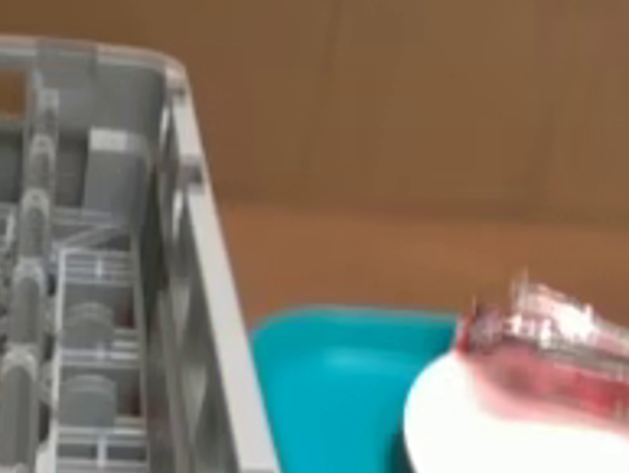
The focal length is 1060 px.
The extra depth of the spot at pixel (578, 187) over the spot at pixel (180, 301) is 34.3 centimetres.
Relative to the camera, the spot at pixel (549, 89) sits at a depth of 65.5 centimetres.
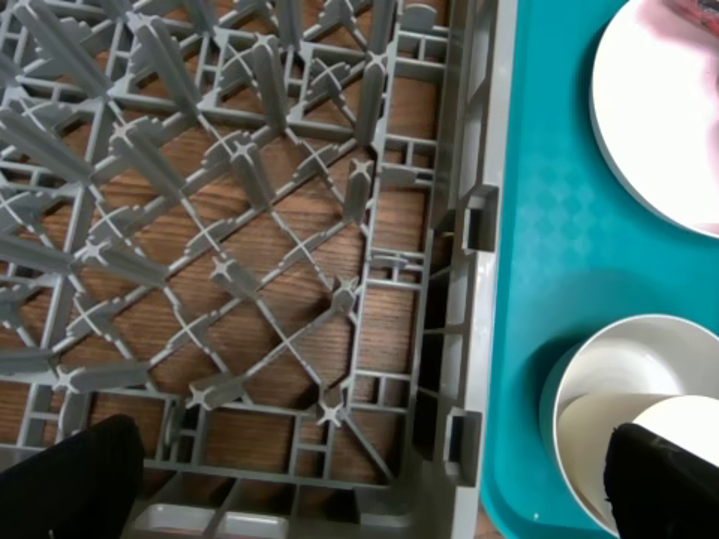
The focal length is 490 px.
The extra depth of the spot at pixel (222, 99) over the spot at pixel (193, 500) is 5.1 centimetres.
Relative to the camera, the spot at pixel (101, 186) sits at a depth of 29.1 centimetres.
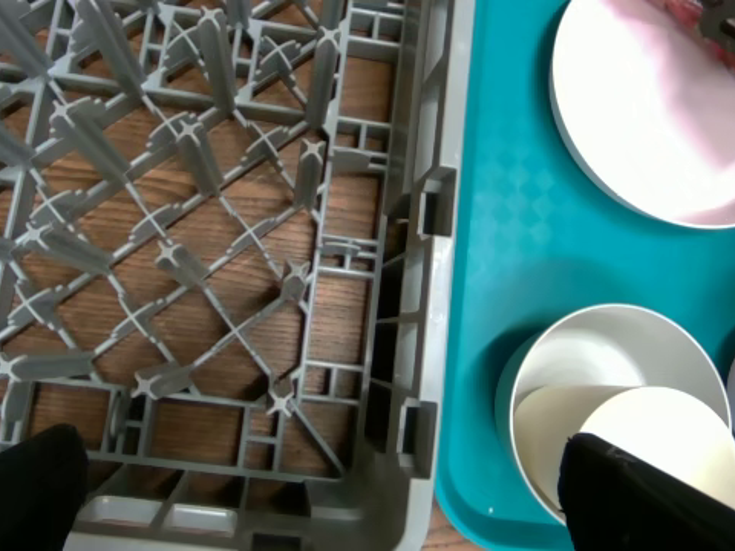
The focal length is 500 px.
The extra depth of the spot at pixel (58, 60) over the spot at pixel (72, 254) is 5.5 centimetres.
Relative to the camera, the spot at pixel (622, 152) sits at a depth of 33.1 centimetres.
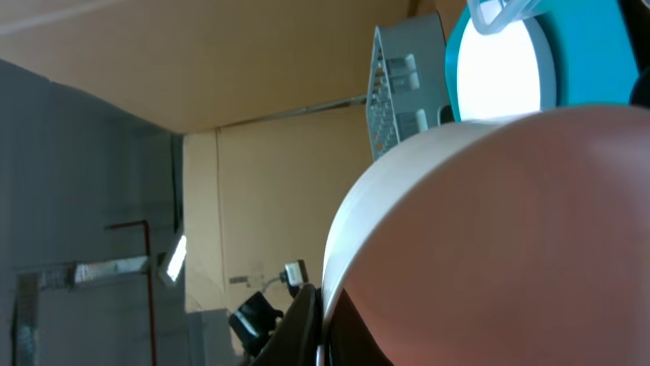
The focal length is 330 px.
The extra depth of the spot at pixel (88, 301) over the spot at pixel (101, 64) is 207.2 centimetres.
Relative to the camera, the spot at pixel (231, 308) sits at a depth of 120.0 centimetres.
